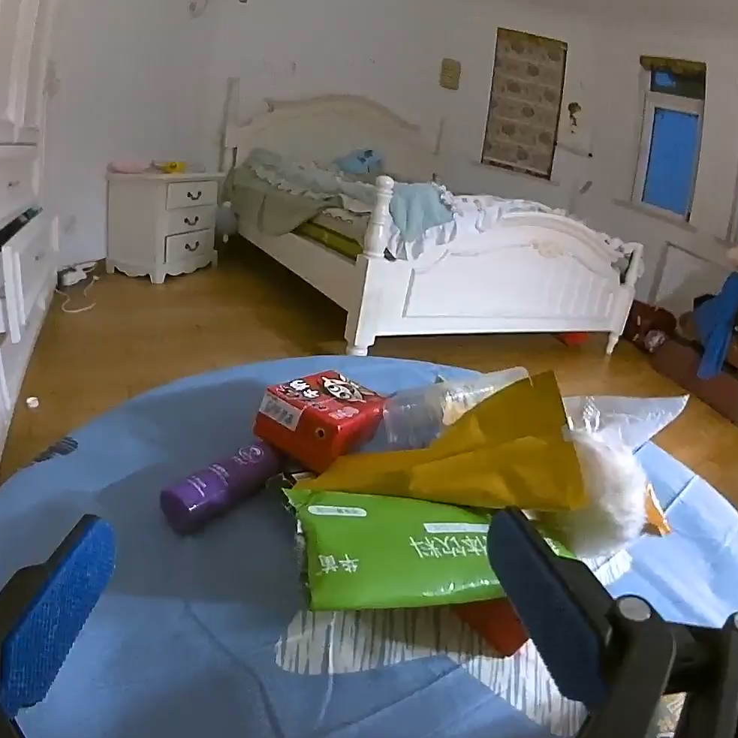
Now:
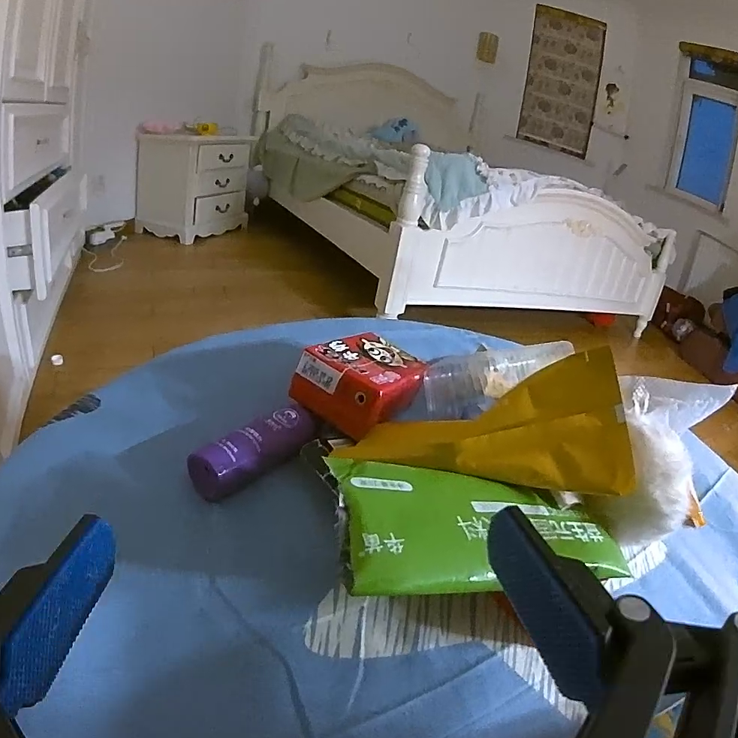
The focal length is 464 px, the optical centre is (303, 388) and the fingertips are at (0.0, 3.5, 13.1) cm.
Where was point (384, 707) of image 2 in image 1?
[355, 718]
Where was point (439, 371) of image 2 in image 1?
[398, 403]
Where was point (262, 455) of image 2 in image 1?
[230, 489]
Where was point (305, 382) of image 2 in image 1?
[268, 420]
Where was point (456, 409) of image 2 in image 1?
[415, 439]
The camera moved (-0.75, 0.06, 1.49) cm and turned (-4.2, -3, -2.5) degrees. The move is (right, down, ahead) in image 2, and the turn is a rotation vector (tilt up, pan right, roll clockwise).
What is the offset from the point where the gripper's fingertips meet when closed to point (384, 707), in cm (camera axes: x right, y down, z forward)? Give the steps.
Match in image 1: (355, 718)
Lens distortion: too large to triangulate
Depth ≈ 14.4 cm
Right of the camera ≈ 3.1 cm
Down from the camera ≈ 12.2 cm
Offset = (right, down, depth) - fingertips = (3.1, 12.2, 14.4) - (0.0, 3.5, 13.1) = (3.1, 8.7, 1.3) cm
Would closing now pinch that exact spot? no
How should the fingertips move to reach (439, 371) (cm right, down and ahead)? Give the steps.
Match in image 1: (398, 403)
Lens distortion: too large to triangulate
Depth ≈ 25.0 cm
Right of the camera ≈ 7.6 cm
Down from the camera ≈ -0.9 cm
Offset = (right, down, depth) - fingertips = (7.6, -0.9, 25.0) - (0.0, 3.5, 13.1) = (7.6, -4.4, 11.9) cm
Would closing now pinch that exact spot? no
